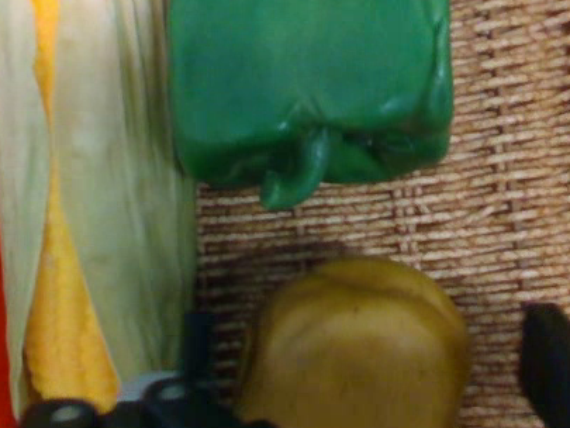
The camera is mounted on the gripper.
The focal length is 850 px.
> i need the depth for the yellow-brown fruit located at (358, 358)
It's roughly 0.187 m from the lens.
> Which sits closer to the camera, point (480, 228) or the corn cob located at (83, 189), in this frame?
The corn cob located at (83, 189) is in front.
> Say the depth of point (328, 320).
The camera is 0.190 m from point (328, 320).
> For the log: distance between point (328, 320) and the corn cob located at (83, 189)?
0.064 m or so.
> What depth would a depth sensor at the camera report for the green pepper located at (307, 42)?
The depth is 0.180 m.
> Tell me the distance from the camera to point (355, 411).
About 0.186 m from the camera.
